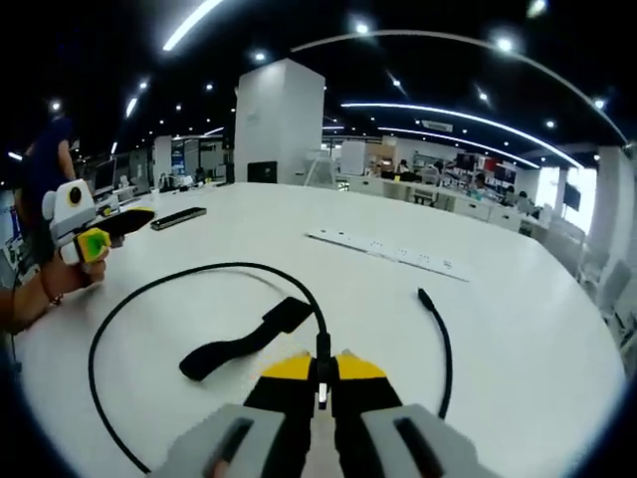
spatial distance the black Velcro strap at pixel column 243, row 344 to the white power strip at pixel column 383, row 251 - 26 centimetres
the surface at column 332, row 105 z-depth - 413 centimetres
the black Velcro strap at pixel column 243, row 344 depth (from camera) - 15 centimetres
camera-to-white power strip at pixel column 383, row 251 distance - 33 centimetres
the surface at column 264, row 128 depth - 243 centimetres
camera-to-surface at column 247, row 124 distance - 255 centimetres
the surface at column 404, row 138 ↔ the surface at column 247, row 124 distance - 445 centimetres
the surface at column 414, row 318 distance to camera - 19 centimetres
